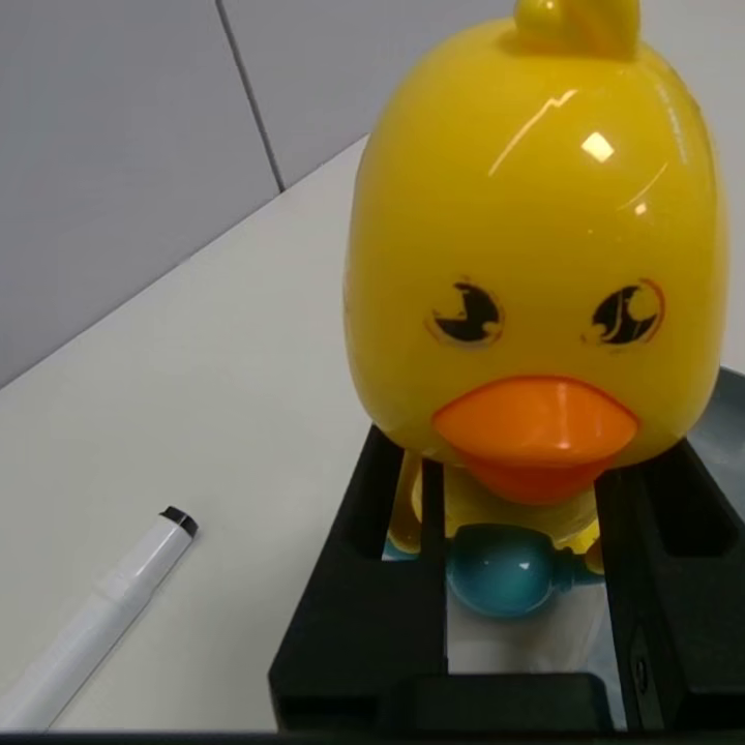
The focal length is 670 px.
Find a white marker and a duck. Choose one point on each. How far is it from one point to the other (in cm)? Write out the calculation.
White marker: pixel (94, 621), depth ≈ 22.0 cm
Duck: pixel (533, 238), depth ≈ 7.4 cm
Gap across the image ≈ 16.0 cm
Depth gap = 22.0 − 7.4 = 14.6 cm
Total distance = √(gap across the image² + depth gap²) = √(16.0² + 14.6²) = 21.7 cm
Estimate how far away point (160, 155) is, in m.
0.327
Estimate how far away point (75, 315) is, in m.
0.328
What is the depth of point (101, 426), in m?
0.294
